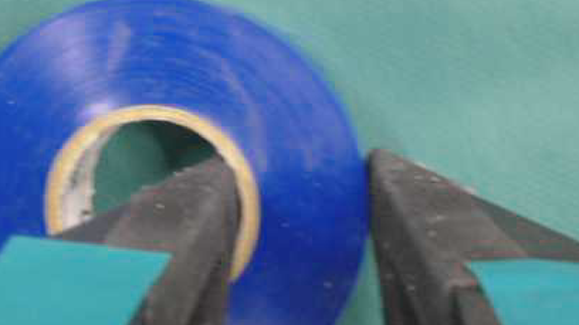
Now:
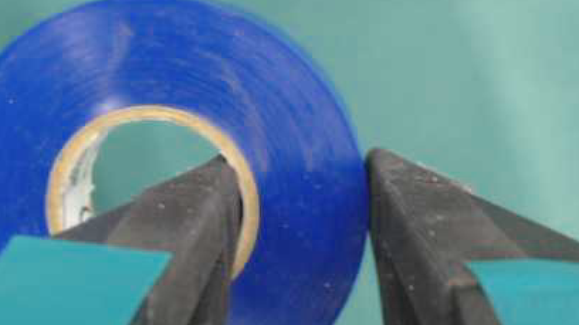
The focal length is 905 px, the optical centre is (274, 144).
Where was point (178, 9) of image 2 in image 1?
moved
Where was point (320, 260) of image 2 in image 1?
moved
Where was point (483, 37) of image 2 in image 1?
hidden
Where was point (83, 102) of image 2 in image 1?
moved
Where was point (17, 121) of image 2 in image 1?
moved
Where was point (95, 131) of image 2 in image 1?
moved
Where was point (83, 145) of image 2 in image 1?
moved
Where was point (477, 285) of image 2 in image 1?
on the gripper
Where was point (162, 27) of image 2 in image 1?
moved
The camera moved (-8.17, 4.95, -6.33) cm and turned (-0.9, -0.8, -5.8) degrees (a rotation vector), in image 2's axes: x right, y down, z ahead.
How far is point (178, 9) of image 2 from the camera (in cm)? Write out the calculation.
Same point in image 1: it moved, so can't triangulate
Depth ≈ 15.3 cm
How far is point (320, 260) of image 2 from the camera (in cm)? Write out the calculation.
Same point in image 1: it moved, so can't triangulate
Depth ≈ 15.7 cm
